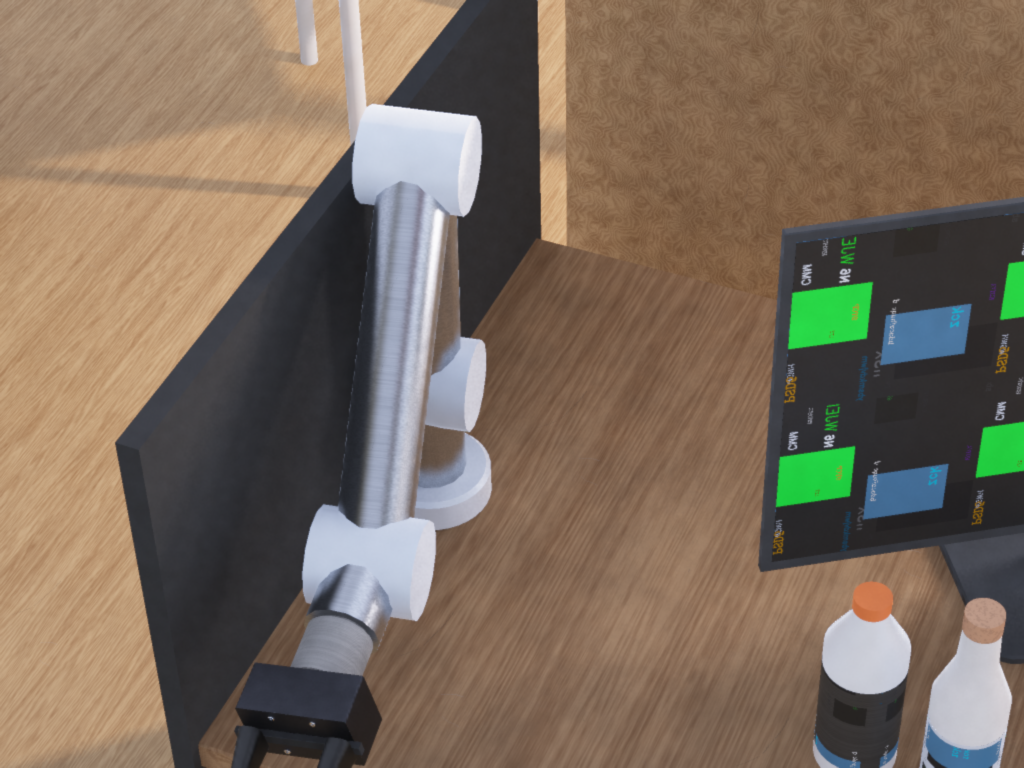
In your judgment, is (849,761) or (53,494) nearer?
(849,761)

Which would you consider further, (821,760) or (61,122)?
(61,122)

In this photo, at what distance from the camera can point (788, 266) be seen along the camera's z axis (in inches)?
69.74

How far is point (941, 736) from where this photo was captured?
1.810 meters

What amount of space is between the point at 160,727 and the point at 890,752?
1.246 metres

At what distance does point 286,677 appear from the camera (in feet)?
5.897

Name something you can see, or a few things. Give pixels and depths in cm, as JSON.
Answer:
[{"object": "bottle", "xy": [970, 696], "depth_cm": 177.7}]

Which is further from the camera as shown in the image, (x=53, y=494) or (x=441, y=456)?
(x=53, y=494)

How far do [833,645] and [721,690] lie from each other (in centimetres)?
17.4

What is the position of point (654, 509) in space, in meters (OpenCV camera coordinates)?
(0.128, 0.113, 2.153)

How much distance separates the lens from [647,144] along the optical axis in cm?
247.0

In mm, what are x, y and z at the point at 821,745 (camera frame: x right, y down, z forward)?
(248, 290, 1918)

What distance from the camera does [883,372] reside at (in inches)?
73.33

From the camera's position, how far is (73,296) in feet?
11.536

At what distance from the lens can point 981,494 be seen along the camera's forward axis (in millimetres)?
1978

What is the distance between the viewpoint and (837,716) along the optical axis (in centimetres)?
187.7

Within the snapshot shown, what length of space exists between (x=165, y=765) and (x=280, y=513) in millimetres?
963

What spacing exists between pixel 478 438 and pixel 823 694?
48.1 centimetres
